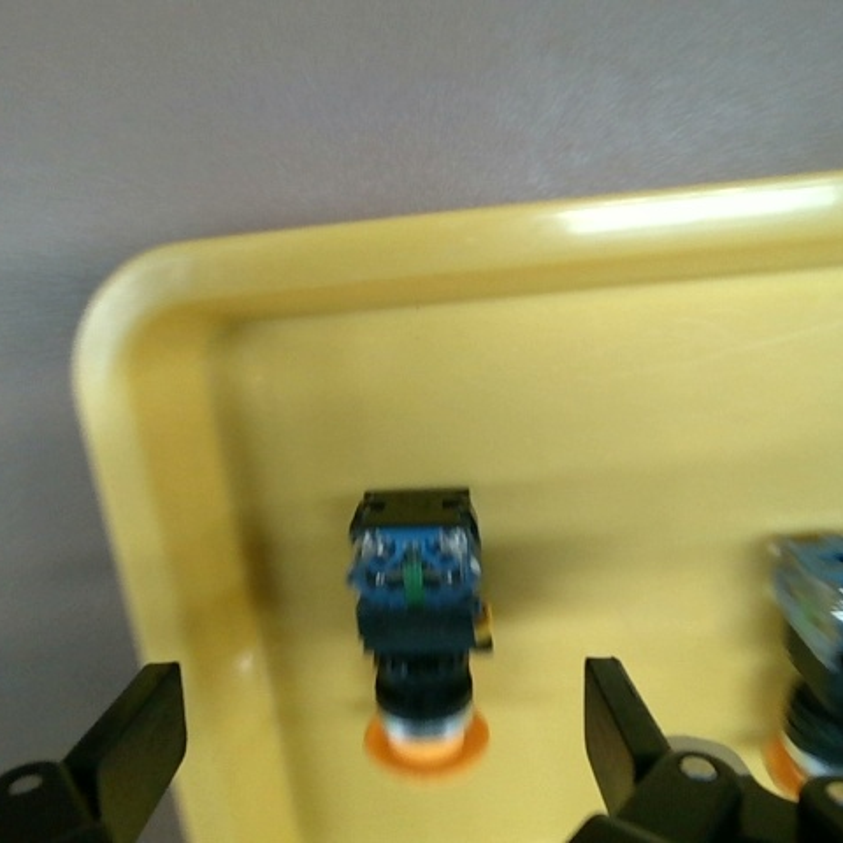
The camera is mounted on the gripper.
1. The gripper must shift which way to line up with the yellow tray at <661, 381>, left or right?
Easy: right.
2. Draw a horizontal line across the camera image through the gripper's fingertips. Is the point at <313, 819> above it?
No.
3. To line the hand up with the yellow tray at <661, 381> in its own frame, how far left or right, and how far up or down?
Shift 77 millimeters to the right and 68 millimeters up.
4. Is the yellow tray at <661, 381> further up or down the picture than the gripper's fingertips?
In the picture, the yellow tray at <661, 381> appears further up.
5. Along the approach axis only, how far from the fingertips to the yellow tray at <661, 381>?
Looks like 36 millimeters.
